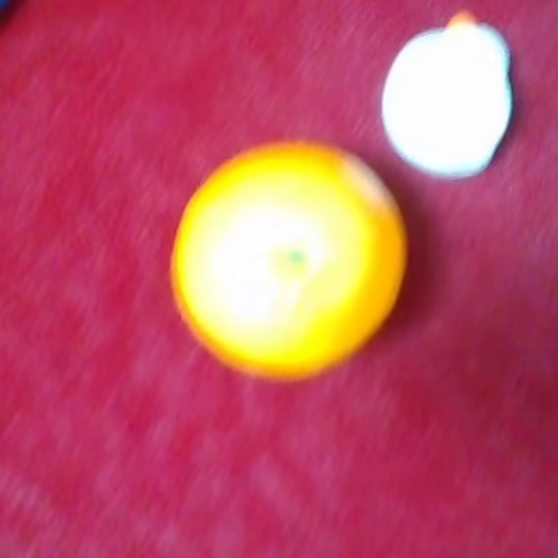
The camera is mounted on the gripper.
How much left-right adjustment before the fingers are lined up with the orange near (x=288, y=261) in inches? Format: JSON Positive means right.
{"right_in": 0.4}
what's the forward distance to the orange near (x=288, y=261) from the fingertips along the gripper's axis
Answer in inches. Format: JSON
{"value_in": 6.9}
